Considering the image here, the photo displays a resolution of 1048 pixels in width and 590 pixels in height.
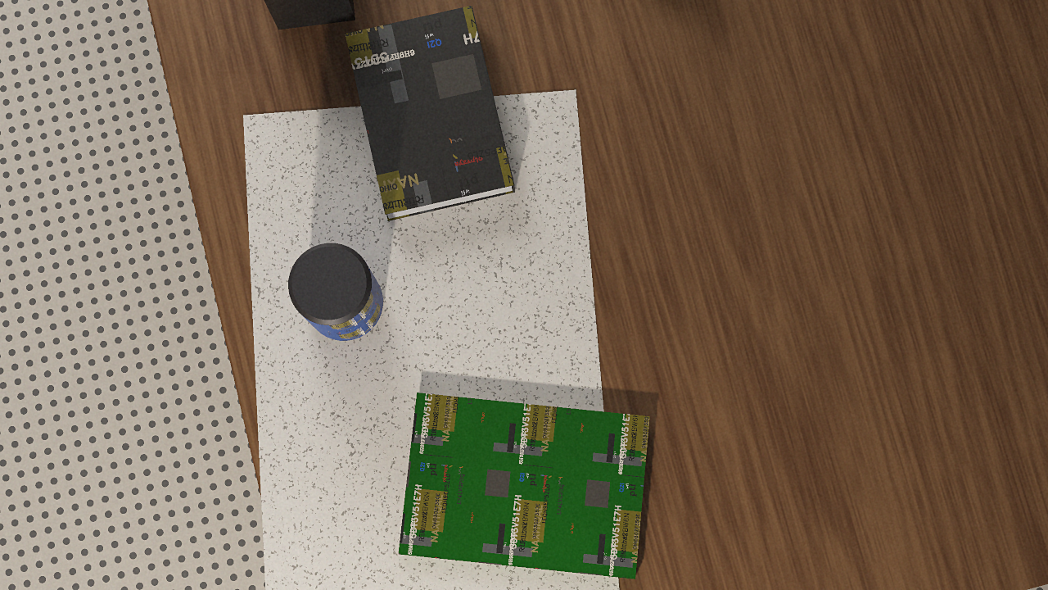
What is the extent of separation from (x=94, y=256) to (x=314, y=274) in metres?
0.880

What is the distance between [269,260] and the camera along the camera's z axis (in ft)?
4.557

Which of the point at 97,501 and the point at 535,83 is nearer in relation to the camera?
the point at 535,83

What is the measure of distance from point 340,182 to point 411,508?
1.057 feet

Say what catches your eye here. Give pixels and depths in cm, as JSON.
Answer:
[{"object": "can", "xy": [336, 292], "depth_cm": 127.2}]

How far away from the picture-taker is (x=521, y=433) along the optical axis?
134.8 cm

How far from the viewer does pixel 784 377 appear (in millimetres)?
1369

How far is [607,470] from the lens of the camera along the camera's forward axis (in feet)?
4.404

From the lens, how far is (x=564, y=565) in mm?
1328

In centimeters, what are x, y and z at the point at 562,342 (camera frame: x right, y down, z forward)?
(3.7, 4.6, 137.4)

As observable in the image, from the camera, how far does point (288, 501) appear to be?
4.431 feet

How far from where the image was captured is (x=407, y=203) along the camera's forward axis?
1.367 m

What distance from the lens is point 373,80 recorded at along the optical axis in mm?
1388

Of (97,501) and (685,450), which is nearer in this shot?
(685,450)

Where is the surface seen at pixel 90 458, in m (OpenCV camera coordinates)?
(-0.600, 0.226, 1.997)

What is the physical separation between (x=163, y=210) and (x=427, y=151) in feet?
2.625

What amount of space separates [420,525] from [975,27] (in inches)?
28.64
